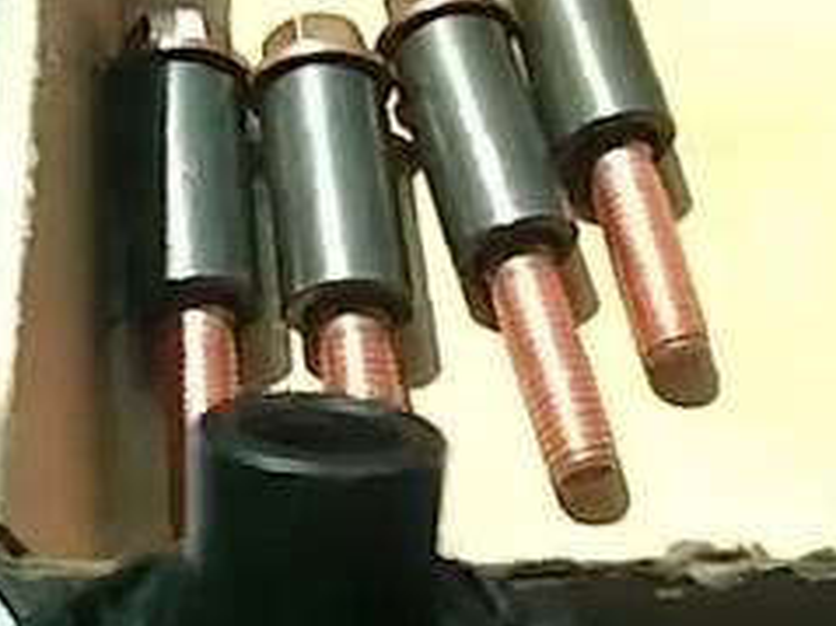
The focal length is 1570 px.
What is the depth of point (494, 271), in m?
0.210
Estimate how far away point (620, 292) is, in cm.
21.9
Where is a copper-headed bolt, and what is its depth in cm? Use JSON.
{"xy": [466, 106], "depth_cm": 21.5}
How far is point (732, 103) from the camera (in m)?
0.236
